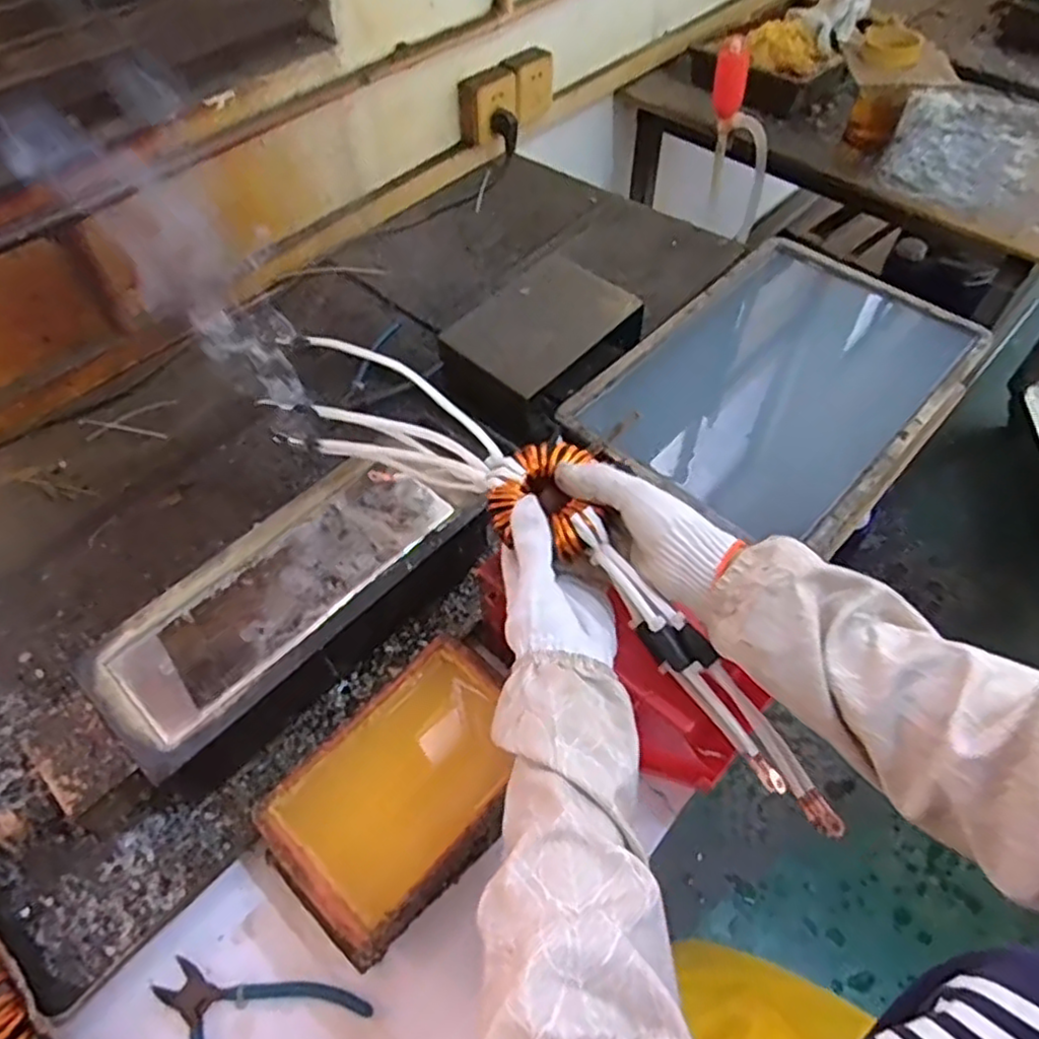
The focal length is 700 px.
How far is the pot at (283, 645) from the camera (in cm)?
63.9
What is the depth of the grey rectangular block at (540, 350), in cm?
85.3
